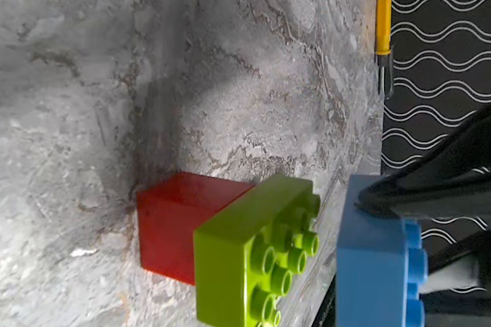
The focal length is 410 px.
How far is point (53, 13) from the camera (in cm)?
12.2
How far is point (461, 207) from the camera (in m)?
0.130
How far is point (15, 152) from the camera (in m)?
0.116
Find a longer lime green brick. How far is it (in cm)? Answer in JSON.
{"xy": [258, 241], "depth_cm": 13.1}
